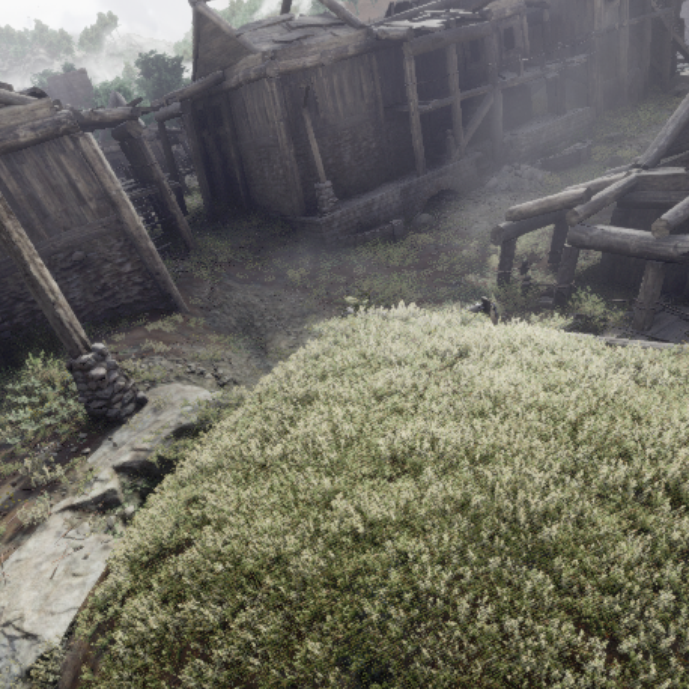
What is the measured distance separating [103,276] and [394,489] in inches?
476

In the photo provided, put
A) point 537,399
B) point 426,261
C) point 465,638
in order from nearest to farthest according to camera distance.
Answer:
point 465,638, point 537,399, point 426,261

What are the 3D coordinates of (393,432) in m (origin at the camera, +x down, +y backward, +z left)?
(0.98, -5.20, -0.53)

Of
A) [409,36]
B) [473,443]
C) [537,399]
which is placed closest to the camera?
[473,443]

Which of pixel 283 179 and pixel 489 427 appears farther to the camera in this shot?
pixel 283 179

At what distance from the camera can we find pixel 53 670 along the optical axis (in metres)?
4.29

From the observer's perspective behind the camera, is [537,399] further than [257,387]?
No

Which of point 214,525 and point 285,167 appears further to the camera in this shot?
point 285,167

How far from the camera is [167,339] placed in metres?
12.6

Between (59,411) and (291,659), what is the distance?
7209mm

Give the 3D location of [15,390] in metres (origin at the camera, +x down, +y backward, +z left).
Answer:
(1.06, -10.46, 7.36)

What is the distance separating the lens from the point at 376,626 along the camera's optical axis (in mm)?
3504

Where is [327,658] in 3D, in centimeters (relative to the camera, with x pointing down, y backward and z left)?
(238, -339, 13)

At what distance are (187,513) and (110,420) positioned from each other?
407cm

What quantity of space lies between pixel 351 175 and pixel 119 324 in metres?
13.7

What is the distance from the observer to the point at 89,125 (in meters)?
18.8

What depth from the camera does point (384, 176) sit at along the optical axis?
78.5 ft

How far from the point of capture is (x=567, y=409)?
4802 mm

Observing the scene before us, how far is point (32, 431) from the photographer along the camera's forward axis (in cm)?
872

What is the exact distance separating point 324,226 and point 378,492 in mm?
16575

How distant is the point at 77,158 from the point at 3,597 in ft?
36.2

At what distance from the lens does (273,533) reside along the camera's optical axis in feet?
14.5

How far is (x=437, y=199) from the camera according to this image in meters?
23.1
